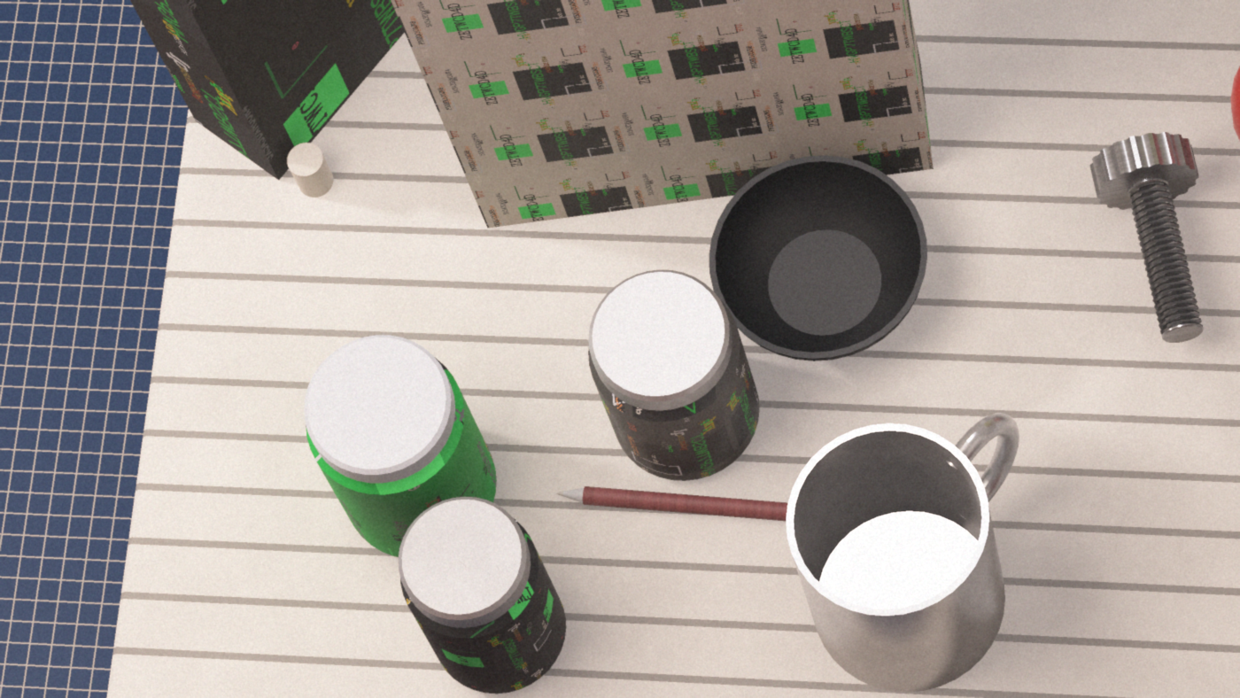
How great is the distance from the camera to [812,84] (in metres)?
2.14

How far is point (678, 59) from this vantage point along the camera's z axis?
210.6cm

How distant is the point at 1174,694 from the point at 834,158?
297 mm

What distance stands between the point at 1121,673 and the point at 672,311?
0.26 metres

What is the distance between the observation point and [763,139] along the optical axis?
7.194 ft

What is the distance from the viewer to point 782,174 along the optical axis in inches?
87.19

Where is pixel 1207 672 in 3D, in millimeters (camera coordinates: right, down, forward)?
(264, 145, 2132)

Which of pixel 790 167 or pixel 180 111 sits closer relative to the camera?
pixel 790 167

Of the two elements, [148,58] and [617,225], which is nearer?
[617,225]

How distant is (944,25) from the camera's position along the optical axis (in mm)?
2267

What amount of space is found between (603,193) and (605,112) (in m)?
0.09

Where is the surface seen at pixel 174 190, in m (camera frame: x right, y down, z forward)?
(-0.304, -0.108, 3.248)

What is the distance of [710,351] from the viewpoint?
2.11m

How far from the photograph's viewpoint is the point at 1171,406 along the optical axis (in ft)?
7.16

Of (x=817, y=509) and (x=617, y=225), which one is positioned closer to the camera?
(x=817, y=509)

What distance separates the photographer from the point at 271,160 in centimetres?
226.5

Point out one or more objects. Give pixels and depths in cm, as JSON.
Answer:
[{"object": "pen", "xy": [678, 503], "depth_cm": 218.8}, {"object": "bolt", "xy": [1150, 196], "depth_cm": 218.6}]

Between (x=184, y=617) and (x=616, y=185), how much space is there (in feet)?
0.94
